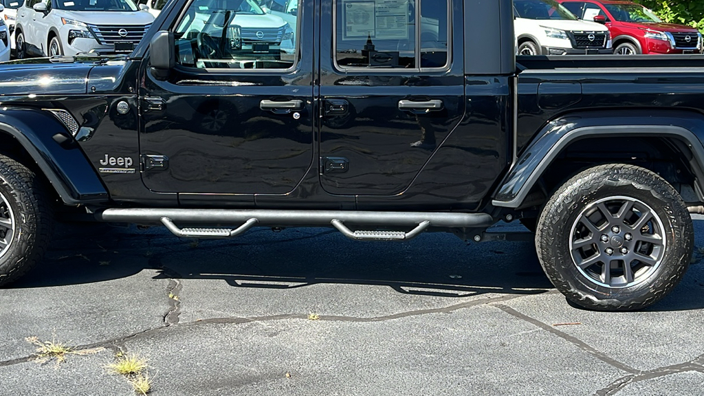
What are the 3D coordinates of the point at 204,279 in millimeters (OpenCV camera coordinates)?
(-938, 517, 5920)

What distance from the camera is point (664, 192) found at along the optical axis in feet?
17.0

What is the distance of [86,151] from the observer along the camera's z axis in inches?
215

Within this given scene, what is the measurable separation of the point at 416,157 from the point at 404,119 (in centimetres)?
23

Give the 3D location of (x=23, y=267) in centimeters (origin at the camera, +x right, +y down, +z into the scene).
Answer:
(-195, 41, 552)

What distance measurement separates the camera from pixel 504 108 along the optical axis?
5169 millimetres

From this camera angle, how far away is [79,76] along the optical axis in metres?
5.44

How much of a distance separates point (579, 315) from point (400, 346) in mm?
1166

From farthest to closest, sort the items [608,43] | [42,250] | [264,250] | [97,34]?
[608,43], [97,34], [264,250], [42,250]

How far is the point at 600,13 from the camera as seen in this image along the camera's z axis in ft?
68.7

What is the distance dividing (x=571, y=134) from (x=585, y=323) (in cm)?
107

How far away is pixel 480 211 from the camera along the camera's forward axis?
5408mm

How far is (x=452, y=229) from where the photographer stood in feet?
17.3

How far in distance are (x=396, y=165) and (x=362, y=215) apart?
1.13ft

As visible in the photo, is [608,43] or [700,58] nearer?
[700,58]

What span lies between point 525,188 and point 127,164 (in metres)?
2.31

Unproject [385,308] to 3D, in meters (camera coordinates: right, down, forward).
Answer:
(0.19, 0.64, 5.41)

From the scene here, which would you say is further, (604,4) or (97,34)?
(604,4)

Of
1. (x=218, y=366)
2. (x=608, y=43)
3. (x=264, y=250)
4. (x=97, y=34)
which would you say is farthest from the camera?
(x=608, y=43)

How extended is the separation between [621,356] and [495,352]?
0.63 m

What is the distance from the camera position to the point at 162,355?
4.66m

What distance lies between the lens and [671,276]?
206 inches

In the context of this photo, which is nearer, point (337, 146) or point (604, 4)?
point (337, 146)
